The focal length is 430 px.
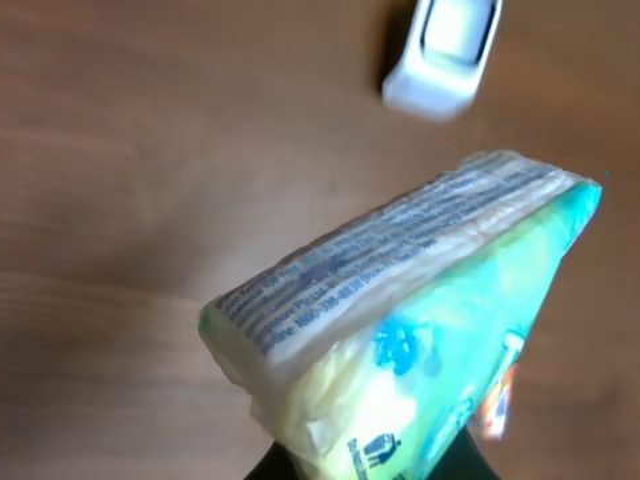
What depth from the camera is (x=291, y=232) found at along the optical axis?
1.367ft

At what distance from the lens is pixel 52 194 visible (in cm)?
35.7

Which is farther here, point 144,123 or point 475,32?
point 475,32

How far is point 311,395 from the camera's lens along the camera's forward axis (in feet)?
0.200

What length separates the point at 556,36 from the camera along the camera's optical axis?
0.546m

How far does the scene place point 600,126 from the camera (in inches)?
22.18

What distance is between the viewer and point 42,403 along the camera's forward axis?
1.133 ft

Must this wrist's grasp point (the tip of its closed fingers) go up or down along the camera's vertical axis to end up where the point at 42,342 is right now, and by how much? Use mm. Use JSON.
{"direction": "down", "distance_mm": 45}

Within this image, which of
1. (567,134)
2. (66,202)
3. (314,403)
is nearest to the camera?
(314,403)

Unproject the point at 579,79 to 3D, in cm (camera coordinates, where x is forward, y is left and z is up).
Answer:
(55.6, -34.9, 21.7)

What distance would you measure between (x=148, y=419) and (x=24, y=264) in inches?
6.17

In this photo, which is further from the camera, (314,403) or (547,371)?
(547,371)

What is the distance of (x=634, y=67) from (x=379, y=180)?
46.1cm

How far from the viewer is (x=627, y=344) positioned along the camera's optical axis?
0.554 m

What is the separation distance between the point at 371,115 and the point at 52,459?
41.1cm

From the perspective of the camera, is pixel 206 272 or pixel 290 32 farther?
pixel 290 32

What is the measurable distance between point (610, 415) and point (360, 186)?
0.452m

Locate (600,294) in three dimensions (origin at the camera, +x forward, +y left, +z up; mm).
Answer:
(543, -371, -71)

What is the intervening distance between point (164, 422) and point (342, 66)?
373 mm

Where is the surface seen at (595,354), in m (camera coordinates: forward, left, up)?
(0.534, -0.358, -0.148)

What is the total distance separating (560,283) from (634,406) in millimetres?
211

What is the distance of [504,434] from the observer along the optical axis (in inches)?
18.92

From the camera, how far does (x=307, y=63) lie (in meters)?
0.433

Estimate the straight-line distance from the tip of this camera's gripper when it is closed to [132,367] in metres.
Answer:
0.323

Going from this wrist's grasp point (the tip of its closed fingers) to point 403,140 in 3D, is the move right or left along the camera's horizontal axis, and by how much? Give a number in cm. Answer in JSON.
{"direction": "right", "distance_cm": 8.4}

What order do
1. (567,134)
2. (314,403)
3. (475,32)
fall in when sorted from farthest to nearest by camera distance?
(567,134) > (475,32) > (314,403)

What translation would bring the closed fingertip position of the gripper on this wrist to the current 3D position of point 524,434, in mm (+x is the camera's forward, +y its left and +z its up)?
(396, -235, -195)
